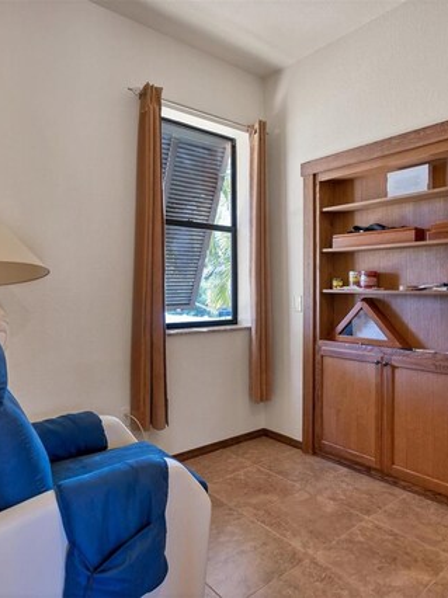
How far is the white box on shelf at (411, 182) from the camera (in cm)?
269.5
